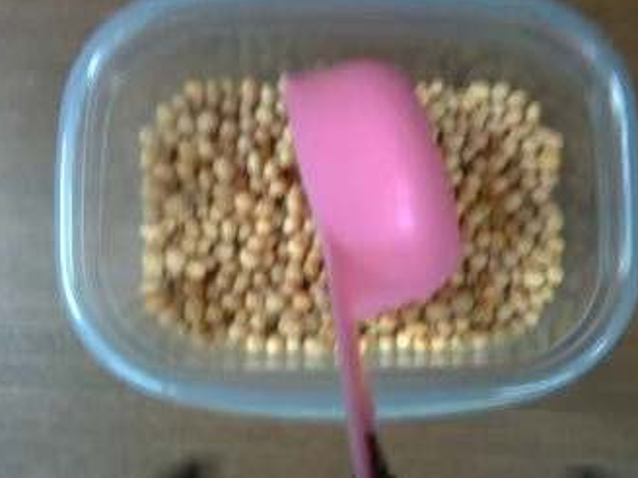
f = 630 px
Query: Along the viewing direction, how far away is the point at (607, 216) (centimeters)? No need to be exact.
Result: Roughly 17 cm
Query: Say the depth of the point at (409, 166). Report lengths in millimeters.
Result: Roughly 154 mm
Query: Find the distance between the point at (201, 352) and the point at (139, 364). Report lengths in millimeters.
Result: Roughly 18 mm
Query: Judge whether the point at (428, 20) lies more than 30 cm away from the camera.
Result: Nope
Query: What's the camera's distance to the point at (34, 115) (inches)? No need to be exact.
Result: Roughly 10 in
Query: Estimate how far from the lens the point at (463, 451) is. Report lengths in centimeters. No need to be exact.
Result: Roughly 23 cm
